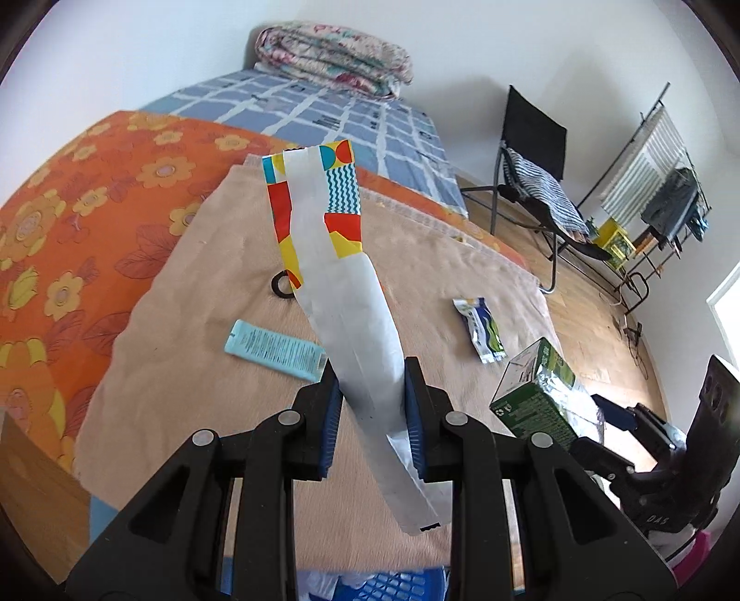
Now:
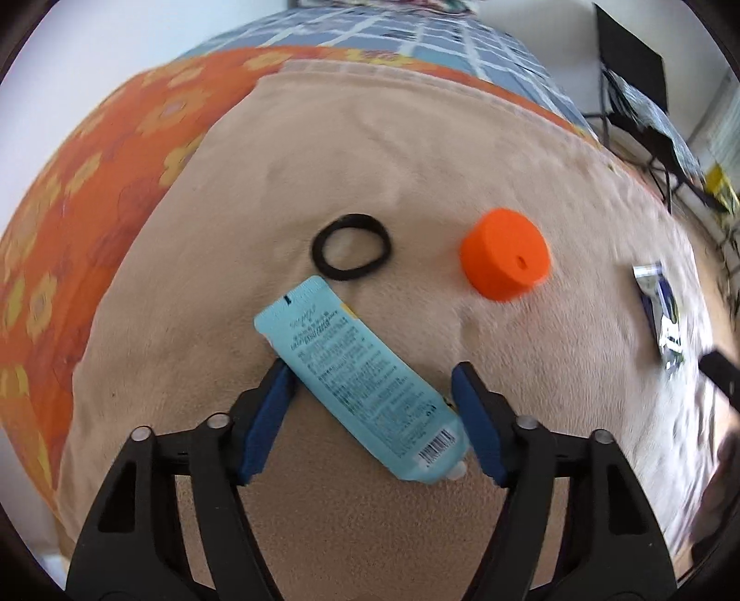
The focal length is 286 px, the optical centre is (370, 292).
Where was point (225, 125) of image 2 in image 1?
[213, 201]
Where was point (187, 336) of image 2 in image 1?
[208, 319]
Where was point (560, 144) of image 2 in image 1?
[418, 226]
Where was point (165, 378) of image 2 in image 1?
[195, 339]
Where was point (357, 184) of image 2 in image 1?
hidden
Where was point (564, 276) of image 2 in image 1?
[398, 304]
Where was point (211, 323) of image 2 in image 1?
[221, 313]
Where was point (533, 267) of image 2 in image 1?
hidden
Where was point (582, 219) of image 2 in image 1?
[419, 274]
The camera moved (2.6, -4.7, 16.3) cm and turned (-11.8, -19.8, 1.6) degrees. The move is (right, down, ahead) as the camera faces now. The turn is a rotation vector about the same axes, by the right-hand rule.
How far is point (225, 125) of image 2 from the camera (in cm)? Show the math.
In image 1: (213, 201)
Lens distortion: too large to triangulate
Depth ≈ 18.8 cm
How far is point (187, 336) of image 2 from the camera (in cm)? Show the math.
In image 1: (208, 319)
Lens distortion: too large to triangulate
Depth ≈ 11.8 cm
